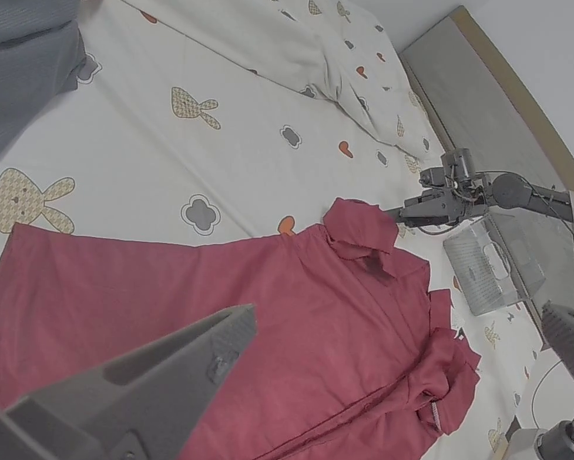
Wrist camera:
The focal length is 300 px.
Find the distance between point 432,45 and the camera. Reply in plain English.
Point 432,45 is at a depth of 114.0 cm.
Distance of point 306,162 from the lens? Reply in plain English.
Seen from the camera, point 306,162 lies at a depth of 53.0 cm.
Of point 264,96 and point 198,290, which lies nearer to the camera? Reply in plain English.
In this photo, of point 264,96 and point 198,290, the one closer to the camera is point 198,290.
From the camera's point of view, how much farther is point 513,146 than point 385,329? Reply in plain English.
The distance from the camera to point 513,146 exceeds that to point 385,329 by 46.6 cm.
What depth would a depth sensor at the camera report for point 520,39? Reply in plain English.
The camera is separated from point 520,39 by 90.9 cm.
I want to know how far point 520,39 is from point 264,96. Reply in plain English.
Point 264,96 lies at a distance from point 520,39 of about 127.8 cm.
In the actual world, point 432,45 is how far from point 513,146? Reply in plain English.
The distance of point 432,45 from point 513,146 is about 64.9 cm.
